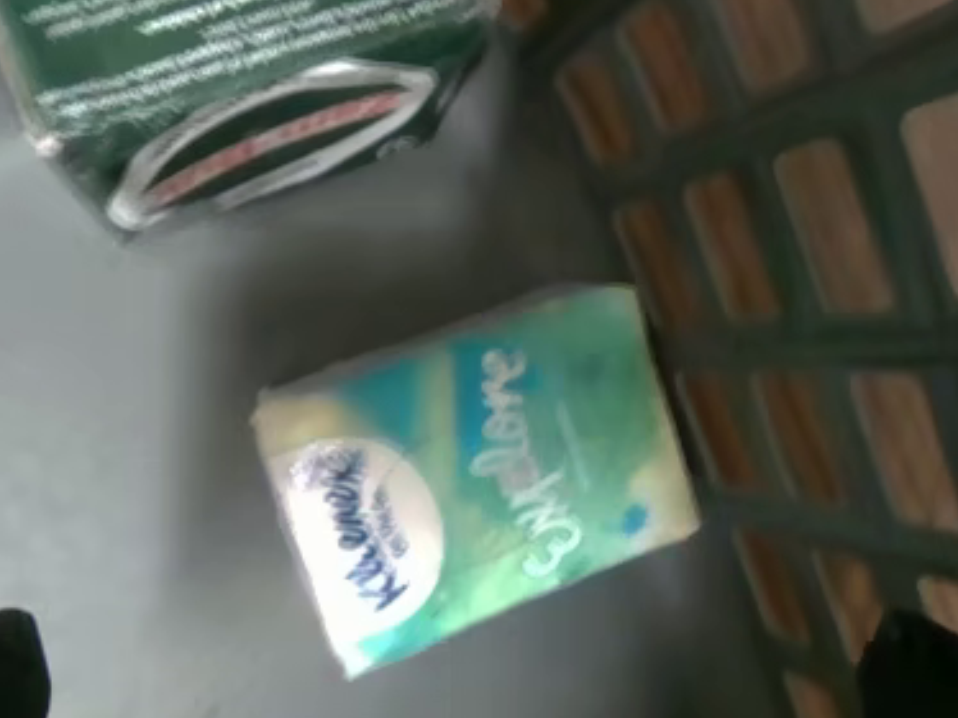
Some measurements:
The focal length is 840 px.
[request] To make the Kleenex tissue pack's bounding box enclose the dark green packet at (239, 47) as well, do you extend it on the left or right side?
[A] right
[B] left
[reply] [B]
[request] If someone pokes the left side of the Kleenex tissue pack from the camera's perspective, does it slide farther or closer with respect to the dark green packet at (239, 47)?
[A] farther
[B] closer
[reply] [A]
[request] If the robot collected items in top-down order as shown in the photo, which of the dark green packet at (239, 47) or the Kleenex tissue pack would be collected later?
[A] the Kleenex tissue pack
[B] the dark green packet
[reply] [A]
